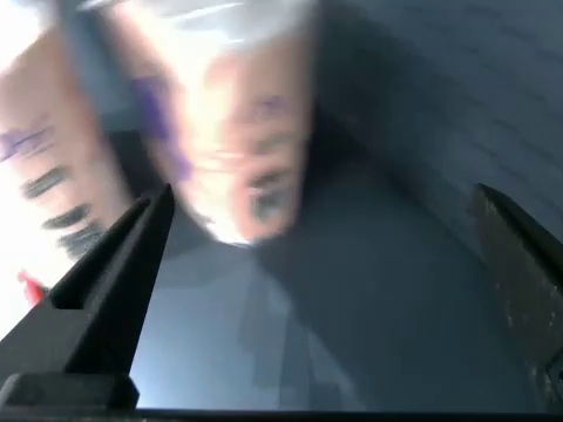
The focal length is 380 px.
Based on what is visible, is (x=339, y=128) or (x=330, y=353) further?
(x=339, y=128)

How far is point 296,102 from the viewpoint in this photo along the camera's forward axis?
0.212 metres

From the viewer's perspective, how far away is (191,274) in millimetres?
290

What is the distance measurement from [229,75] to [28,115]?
0.293 ft

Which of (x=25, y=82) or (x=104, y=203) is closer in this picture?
(x=25, y=82)

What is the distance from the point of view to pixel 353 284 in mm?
297

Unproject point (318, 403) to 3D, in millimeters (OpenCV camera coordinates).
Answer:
(24, 126, 253)

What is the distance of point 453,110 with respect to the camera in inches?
10.43

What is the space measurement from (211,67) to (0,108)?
8.7cm

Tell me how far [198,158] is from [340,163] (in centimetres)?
16.1

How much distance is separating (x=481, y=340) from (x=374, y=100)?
201mm

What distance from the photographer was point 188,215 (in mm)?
316

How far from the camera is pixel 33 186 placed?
7.80 inches

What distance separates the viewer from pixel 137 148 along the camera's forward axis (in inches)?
14.57

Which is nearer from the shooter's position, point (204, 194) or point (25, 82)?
point (25, 82)

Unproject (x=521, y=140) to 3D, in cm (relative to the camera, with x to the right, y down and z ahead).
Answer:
(14.7, -4.4, 23.7)

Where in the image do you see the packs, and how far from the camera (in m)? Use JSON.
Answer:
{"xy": [232, 117], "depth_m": 0.197}

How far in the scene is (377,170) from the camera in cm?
35.1
